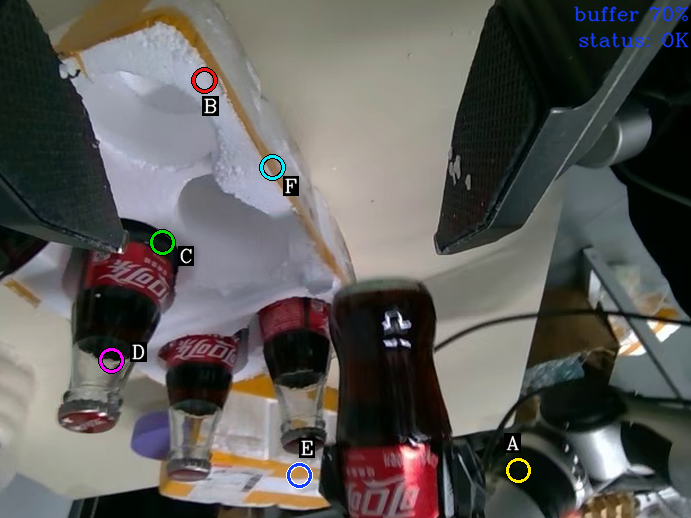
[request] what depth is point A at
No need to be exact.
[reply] ~34 centimetres.
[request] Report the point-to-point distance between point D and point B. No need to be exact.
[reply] ~15 centimetres.
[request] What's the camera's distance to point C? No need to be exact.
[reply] ~27 centimetres.
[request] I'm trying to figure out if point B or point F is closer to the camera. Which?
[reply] Point B.
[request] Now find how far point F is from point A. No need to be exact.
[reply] ~30 centimetres.
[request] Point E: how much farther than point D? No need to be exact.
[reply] ~32 centimetres.
